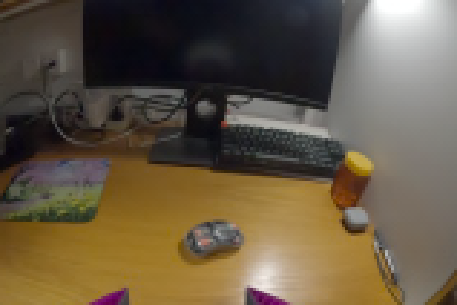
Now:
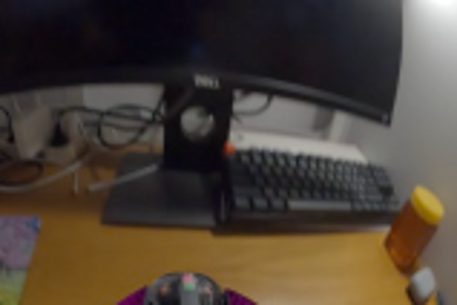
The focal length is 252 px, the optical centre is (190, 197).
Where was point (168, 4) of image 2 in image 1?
[186, 48]
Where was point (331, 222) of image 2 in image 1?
[286, 170]
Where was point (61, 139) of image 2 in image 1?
[118, 116]
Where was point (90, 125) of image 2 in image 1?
[137, 107]
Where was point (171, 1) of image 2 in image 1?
[188, 46]
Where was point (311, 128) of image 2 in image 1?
[293, 113]
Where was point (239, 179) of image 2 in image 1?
[226, 140]
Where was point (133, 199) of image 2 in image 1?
[166, 151]
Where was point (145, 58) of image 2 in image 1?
[175, 76]
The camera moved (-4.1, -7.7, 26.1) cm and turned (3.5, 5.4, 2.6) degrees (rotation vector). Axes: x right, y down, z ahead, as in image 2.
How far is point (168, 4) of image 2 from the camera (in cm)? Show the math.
Match in image 1: (186, 48)
Lens distortion: too large to triangulate
Depth by eye ~ 19.8 cm
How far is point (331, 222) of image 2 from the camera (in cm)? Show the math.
Match in image 1: (286, 170)
Lens distortion: too large to triangulate
Depth by eye ~ 34.0 cm
